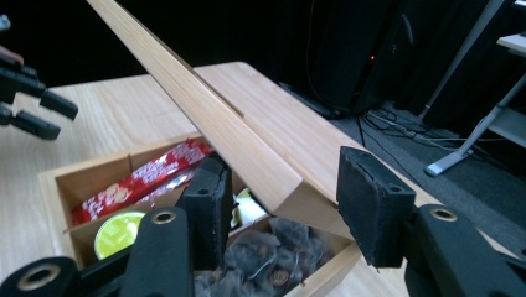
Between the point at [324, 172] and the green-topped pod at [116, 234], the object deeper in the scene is the point at [324, 172].
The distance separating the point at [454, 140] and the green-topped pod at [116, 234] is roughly 2.17m.
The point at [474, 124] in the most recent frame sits 1.80m from the camera.
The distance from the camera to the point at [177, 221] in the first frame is 0.07m.
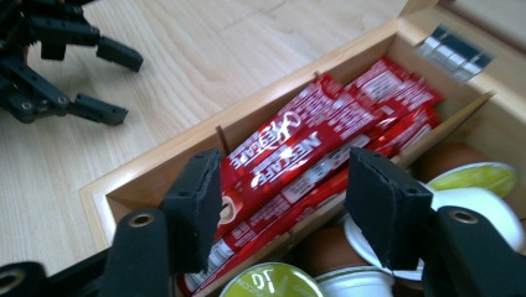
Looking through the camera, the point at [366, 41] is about 0.18m away.
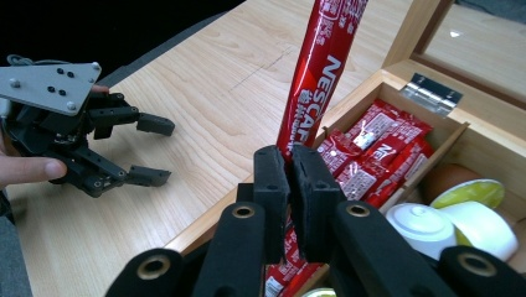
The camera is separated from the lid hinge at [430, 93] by 0.21m.
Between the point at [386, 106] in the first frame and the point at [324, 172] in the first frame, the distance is 1.96m.
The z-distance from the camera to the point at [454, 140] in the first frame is 1.83m.
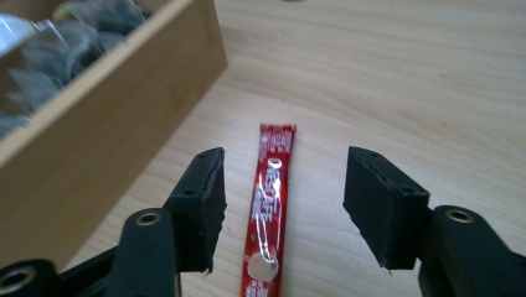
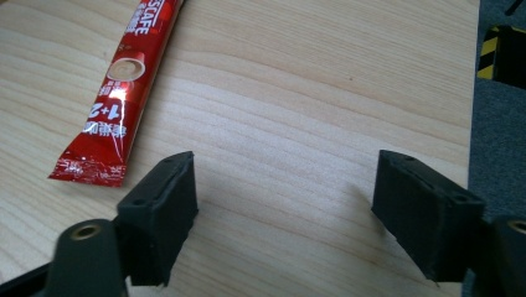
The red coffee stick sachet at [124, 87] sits 0.11m from the camera.
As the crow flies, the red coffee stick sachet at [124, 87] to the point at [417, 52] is 0.15m.
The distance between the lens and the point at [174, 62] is 0.14m.
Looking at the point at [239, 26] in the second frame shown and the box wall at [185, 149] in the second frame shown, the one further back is the point at [239, 26] in the second frame shown.
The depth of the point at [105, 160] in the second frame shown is 0.23m.
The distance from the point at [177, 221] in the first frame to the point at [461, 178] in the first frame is 1.93m.
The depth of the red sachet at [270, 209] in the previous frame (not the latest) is 0.16m.
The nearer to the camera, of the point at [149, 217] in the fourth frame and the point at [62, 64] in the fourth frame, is the point at [149, 217] in the fourth frame.
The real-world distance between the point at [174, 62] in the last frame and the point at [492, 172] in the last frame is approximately 0.92m.
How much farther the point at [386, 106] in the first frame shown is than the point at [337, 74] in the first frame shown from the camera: 0.52m.
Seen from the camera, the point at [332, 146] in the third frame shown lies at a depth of 0.20m.
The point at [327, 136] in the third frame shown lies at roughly 0.21m from the camera.
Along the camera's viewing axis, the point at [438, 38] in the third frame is 0.34m out.
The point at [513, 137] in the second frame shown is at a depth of 0.15m.
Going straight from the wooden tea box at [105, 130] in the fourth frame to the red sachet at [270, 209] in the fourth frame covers 0.11m.
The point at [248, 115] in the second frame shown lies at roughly 0.15m from the camera.
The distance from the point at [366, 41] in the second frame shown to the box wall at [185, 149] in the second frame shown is 0.14m.
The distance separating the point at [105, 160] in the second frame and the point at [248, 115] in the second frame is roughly 0.15m.
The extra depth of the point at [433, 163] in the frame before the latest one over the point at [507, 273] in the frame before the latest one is 0.13m.
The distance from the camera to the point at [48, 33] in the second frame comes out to 0.22m.
